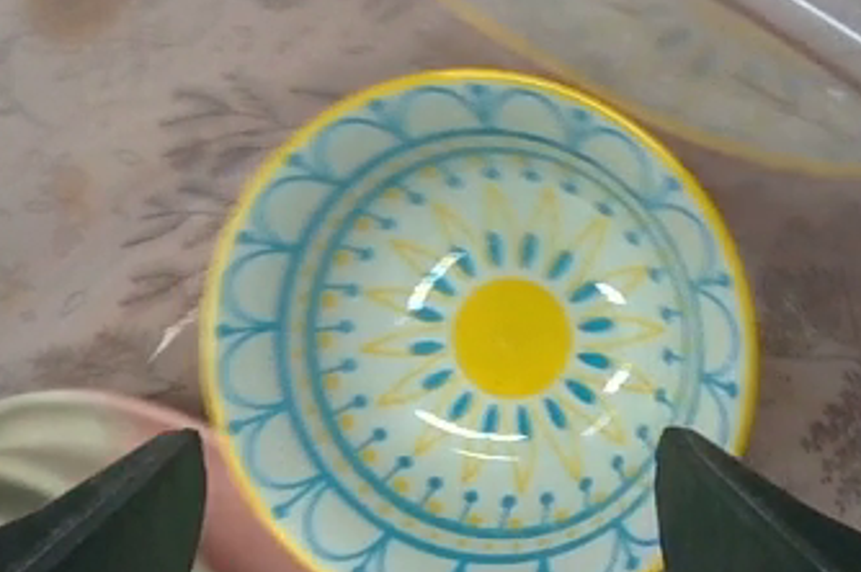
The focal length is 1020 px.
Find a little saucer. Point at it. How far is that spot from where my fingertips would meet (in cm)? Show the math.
Where the fingertips would meet: at (427, 453), depth ≈ 14.9 cm
Little saucer: at (473, 287), depth ≈ 26.0 cm
Ahead = object depth − fingertip depth = 26.0 − 14.9 = 11.1 cm
Right of the fingertips ≈ 1.1 cm
Down from the fingertips ≈ -2.8 cm
Straight-line distance = √(ahead² + right² + down²) = √(11.1² + 1.1² + (-2.8)²) = 11.5 cm
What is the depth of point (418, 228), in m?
0.26
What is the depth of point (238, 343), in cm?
23.9
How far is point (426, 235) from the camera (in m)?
0.26
